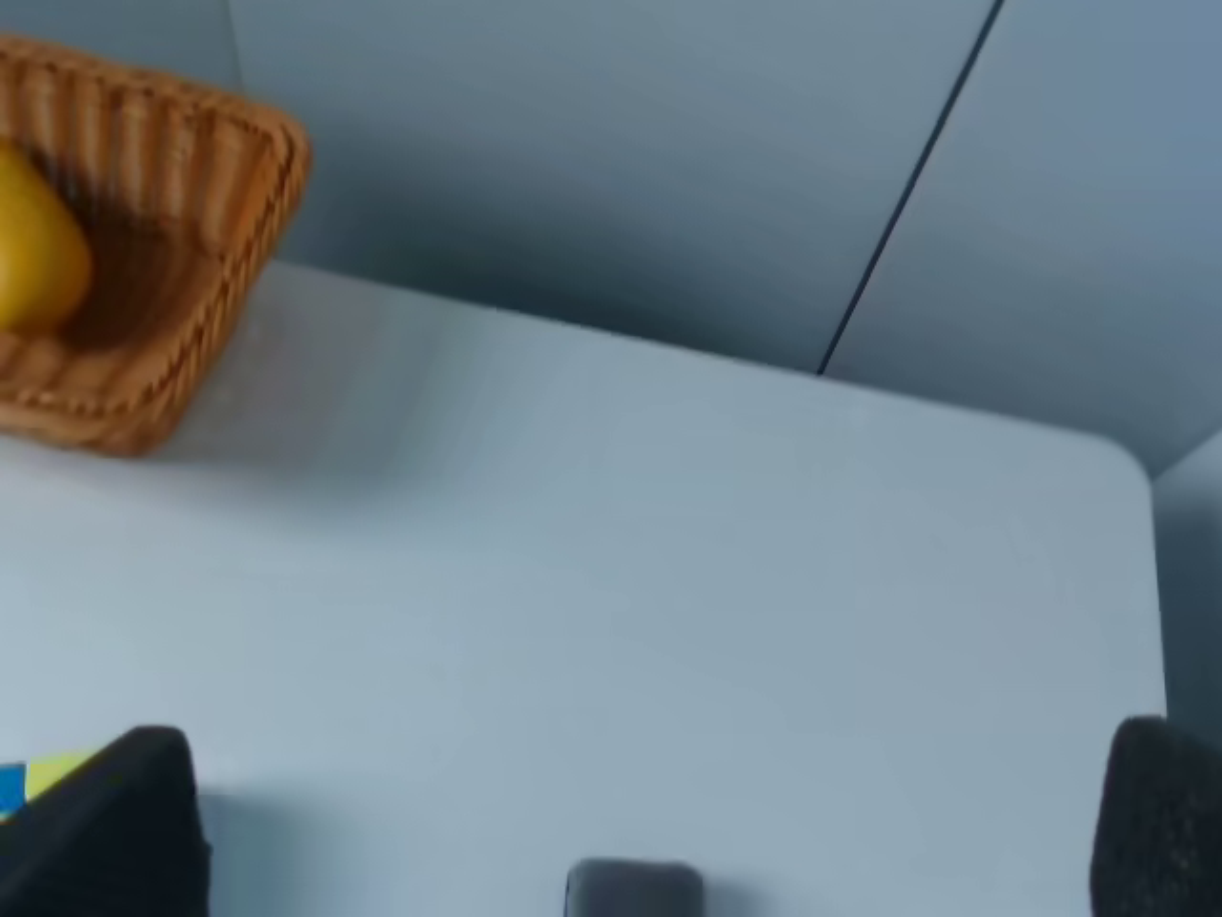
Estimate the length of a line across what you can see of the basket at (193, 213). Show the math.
Actual size ≈ 18.8 cm
Opposite edges: (66, 446), (163, 72)
Size in pixels = √((163 − 66)² + (446 − 72)²) = 386 px
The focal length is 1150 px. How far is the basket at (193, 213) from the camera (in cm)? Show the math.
Depth = focal length × actual size ÷ size in pixels = 1150 × 18.8 ÷ 386 = 56.0 cm
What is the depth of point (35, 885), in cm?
8.8
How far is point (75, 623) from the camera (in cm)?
50.9
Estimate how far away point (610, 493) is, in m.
0.578
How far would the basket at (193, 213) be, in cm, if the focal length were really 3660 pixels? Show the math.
Depth = focal length × actual size ÷ size in pixels = 3660 × 18.8 ÷ 386 = 178.3 cm
